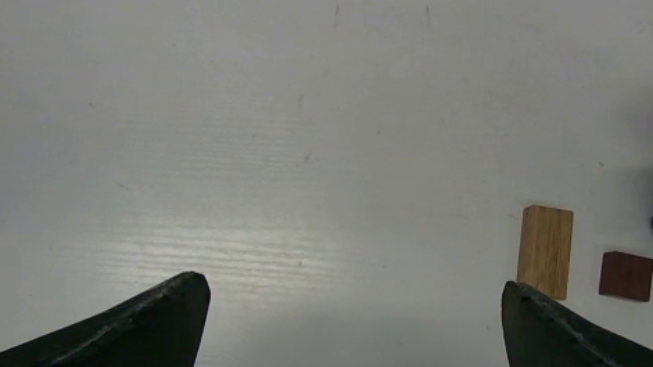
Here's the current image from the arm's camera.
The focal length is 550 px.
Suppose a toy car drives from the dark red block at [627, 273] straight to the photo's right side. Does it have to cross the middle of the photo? No
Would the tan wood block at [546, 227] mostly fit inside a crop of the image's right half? Yes
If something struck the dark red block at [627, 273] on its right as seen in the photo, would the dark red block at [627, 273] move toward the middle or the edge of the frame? The middle
